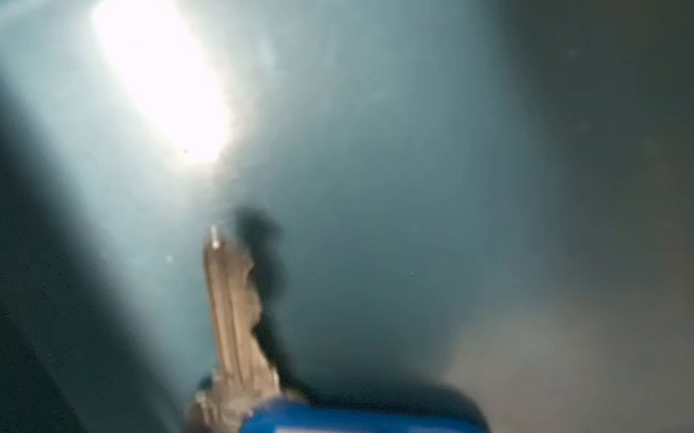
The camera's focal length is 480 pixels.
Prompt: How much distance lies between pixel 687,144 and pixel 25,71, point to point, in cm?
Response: Measured point to point, pixel 687,144 and pixel 25,71 are 11.0 cm apart.

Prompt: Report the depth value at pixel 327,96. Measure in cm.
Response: Pixel 327,96 appears at a camera distance of 7.9 cm.

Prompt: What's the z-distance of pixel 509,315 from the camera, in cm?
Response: Pixel 509,315 appears at a camera distance of 9.6 cm.

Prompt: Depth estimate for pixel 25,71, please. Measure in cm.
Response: The depth of pixel 25,71 is 7.2 cm.

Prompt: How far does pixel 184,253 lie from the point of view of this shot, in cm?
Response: Measured from the camera, pixel 184,253 is 8.5 cm away.

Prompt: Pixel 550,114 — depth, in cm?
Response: Pixel 550,114 appears at a camera distance of 8.4 cm.

